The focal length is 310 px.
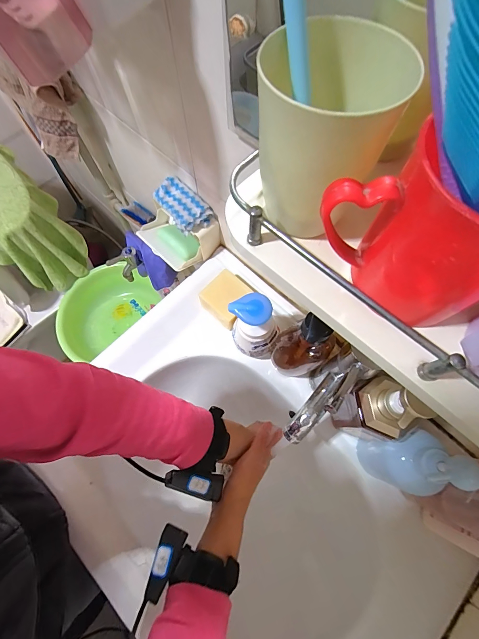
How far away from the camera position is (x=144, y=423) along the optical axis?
328 millimetres

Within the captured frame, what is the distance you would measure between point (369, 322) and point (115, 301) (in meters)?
0.932

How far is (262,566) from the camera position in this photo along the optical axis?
0.488 meters

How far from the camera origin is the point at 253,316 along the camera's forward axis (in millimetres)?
399

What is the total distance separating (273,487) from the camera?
0.553 metres

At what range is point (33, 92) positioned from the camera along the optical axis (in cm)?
50.7

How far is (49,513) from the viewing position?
0.381 metres

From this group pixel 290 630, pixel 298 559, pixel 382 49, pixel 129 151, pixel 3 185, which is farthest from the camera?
pixel 3 185

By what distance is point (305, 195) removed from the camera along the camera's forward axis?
0.191 meters

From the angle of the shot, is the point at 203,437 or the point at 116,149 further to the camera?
the point at 116,149

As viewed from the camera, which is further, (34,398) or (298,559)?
(298,559)

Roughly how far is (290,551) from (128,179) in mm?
804

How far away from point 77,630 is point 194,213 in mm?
586

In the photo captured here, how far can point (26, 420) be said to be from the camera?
243 mm

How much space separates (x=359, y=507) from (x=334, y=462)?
0.070 metres

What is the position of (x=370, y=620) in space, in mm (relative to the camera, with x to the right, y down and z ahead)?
(174, 399, 412)

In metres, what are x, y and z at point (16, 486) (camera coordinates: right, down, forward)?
(-0.272, 0.204, 0.379)

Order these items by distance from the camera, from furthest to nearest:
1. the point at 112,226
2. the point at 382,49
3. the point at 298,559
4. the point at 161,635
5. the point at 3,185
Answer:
1. the point at 112,226
2. the point at 3,185
3. the point at 298,559
4. the point at 161,635
5. the point at 382,49

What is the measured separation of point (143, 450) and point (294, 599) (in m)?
0.334

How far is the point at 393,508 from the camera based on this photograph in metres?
0.472

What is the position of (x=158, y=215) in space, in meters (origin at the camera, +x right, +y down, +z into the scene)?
(-0.149, -0.192, 0.572)

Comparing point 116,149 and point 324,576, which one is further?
point 116,149

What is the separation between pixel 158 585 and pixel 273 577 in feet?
0.721
